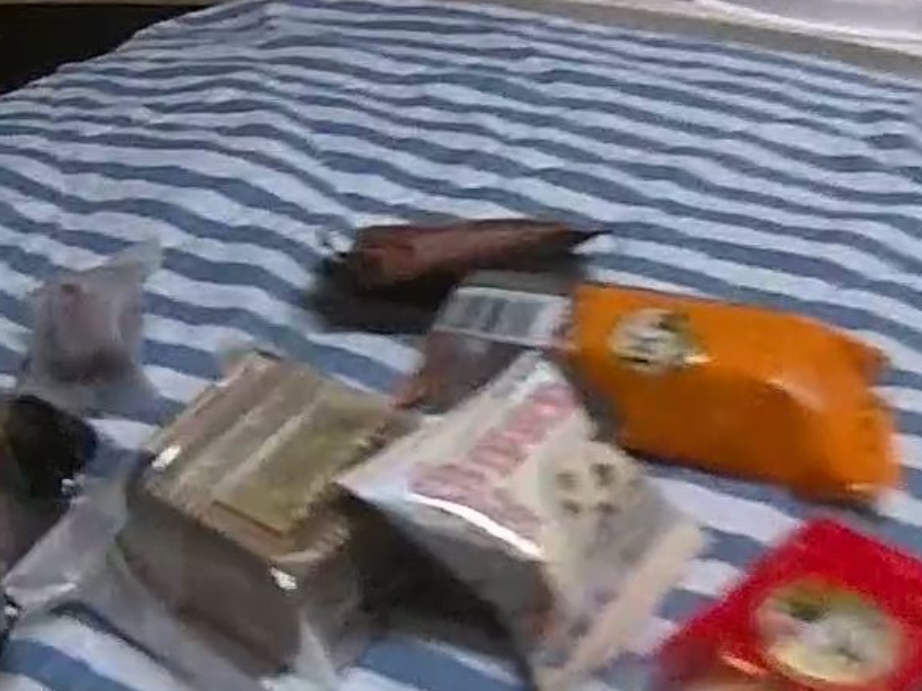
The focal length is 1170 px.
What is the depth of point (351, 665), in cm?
24.7
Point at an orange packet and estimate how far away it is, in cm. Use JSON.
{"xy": [713, 387], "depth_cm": 27.9}
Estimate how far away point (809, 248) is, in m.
0.359
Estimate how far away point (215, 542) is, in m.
0.237
